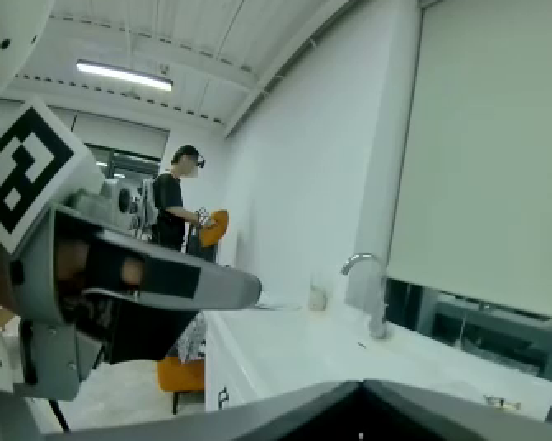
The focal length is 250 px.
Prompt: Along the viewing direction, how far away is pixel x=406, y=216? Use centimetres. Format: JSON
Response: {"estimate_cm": 91.1}

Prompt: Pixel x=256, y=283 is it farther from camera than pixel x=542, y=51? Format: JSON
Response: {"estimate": false}

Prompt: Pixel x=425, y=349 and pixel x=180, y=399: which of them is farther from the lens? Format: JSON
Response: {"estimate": "pixel x=180, y=399"}

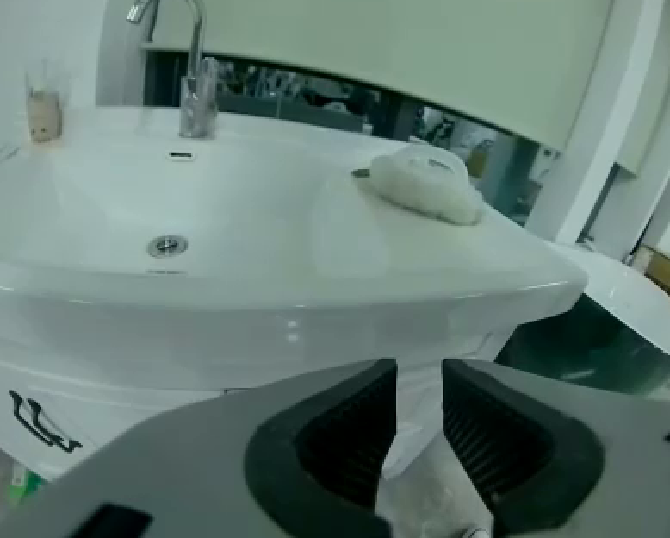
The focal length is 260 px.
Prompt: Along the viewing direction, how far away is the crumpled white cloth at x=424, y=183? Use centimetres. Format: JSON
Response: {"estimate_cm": 31.6}

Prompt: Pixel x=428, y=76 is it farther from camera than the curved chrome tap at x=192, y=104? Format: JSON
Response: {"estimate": true}

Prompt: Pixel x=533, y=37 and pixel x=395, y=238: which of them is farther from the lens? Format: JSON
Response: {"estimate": "pixel x=533, y=37"}

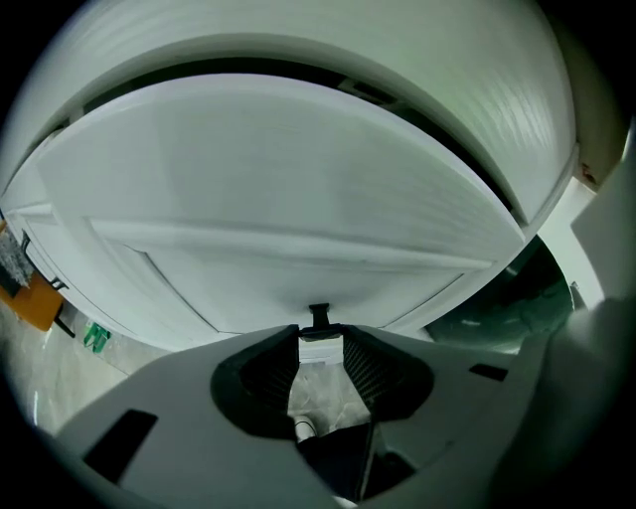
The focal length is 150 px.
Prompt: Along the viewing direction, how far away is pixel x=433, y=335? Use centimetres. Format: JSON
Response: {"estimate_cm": 61.1}

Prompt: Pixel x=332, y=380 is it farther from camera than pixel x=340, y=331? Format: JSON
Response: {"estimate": true}

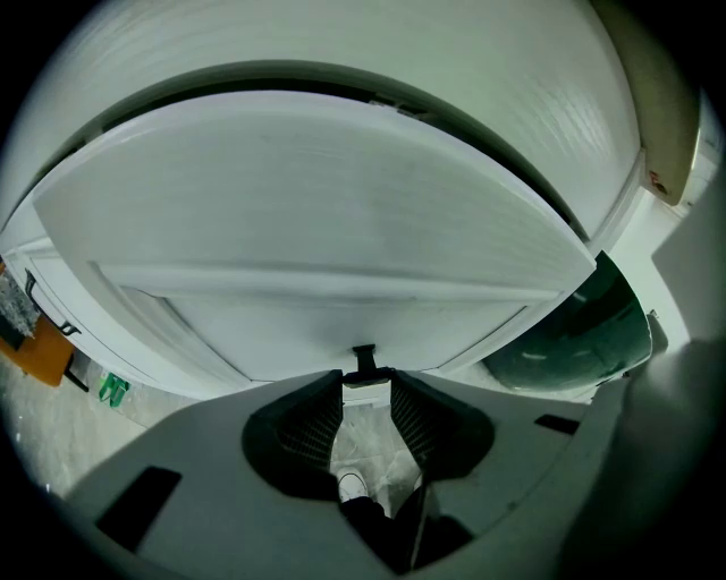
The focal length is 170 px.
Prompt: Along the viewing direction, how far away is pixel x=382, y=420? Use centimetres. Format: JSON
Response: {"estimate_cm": 49.0}

